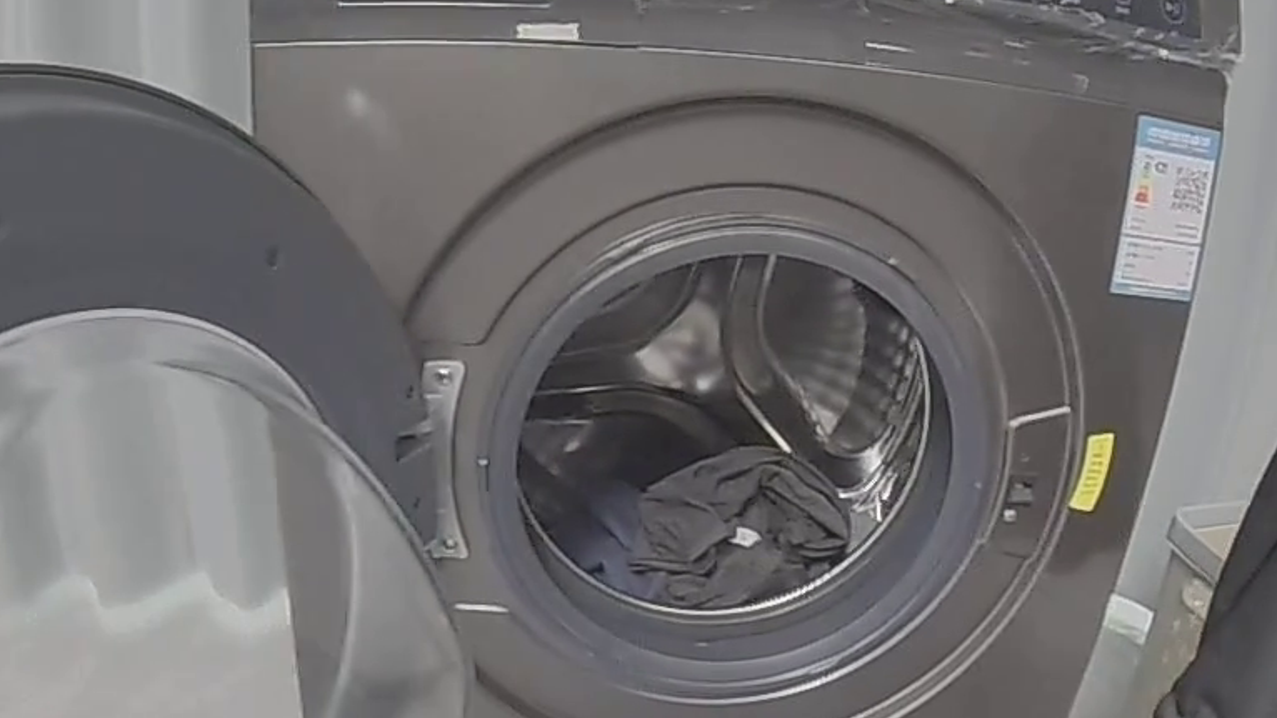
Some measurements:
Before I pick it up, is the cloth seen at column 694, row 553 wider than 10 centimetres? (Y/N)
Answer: Y
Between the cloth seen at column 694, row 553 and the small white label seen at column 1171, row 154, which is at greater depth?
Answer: cloth
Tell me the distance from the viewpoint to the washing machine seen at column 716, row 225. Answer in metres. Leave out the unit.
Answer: 0.482
